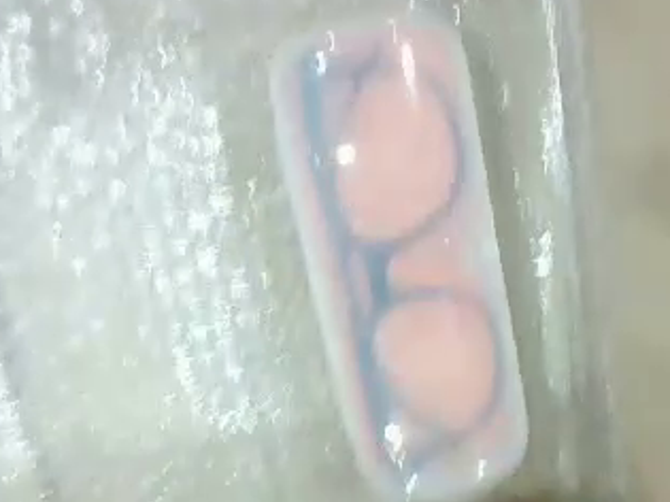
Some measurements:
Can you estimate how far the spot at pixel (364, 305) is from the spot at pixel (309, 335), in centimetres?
Around 3.0 centimetres.

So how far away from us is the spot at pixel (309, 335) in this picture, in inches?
10.5 inches, roughly.

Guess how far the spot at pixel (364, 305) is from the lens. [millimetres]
The camera is 245 millimetres from the spot at pixel (364, 305).

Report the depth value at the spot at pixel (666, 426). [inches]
Depth: 8.7 inches.

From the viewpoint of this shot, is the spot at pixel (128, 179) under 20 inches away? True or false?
True

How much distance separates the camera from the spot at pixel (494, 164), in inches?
10.0 inches from the camera.

